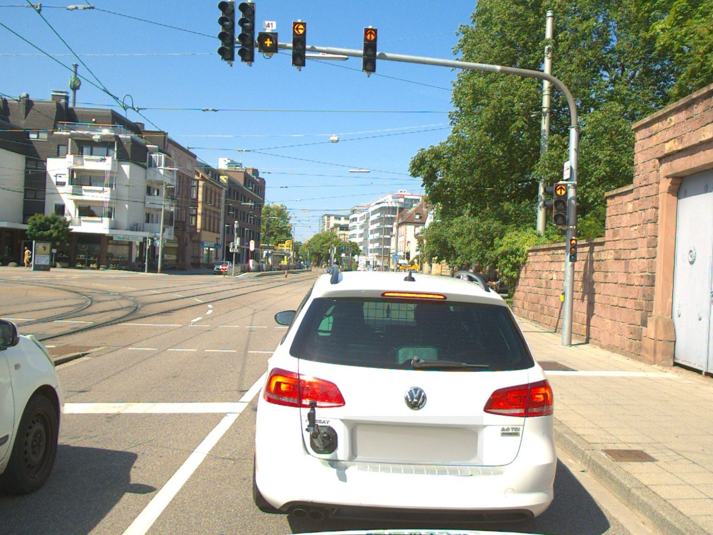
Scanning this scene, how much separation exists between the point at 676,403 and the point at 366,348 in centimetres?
539

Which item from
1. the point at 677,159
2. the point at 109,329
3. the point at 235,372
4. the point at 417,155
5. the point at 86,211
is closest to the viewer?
the point at 235,372

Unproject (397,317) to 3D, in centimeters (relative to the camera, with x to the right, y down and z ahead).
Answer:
(22, 25, 385)

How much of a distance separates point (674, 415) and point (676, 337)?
4569 mm

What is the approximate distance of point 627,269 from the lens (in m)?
13.0

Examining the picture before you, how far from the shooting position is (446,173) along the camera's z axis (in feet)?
84.3

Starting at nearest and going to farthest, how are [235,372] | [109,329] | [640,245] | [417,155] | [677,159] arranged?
[235,372] → [677,159] → [640,245] → [109,329] → [417,155]

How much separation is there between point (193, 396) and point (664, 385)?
5840 mm

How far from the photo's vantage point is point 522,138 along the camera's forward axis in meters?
24.6

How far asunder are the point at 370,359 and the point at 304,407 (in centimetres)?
43

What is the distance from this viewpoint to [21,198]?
70254 millimetres

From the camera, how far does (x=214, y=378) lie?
9.24 meters

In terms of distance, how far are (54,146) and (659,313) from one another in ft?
228

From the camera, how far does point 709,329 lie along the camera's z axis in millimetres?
10213

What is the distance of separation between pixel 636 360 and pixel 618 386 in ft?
10.5

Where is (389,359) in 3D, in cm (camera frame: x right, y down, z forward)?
(16, 43, 353)

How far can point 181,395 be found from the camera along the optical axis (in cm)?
814

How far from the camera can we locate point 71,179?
69.7m

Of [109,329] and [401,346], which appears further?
[109,329]

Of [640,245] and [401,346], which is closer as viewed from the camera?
[401,346]

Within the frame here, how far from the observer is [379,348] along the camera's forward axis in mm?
3732

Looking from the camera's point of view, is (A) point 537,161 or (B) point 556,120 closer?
(A) point 537,161

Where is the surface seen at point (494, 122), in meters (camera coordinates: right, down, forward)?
(4.64, -4.64, 23.93)
